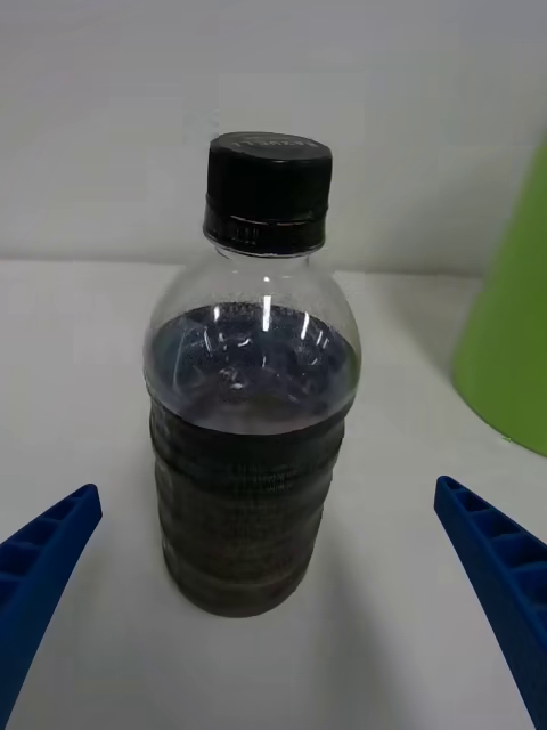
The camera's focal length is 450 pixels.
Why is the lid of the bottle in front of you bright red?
It isn't red; it's black.

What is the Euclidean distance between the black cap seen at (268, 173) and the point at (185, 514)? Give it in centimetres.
The black cap seen at (268, 173) and the point at (185, 514) are 11.6 cm apart.

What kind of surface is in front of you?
A plain white surface.

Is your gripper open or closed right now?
My gripper is open, with its blue fingers spread apart.

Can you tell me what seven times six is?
Forty-two.

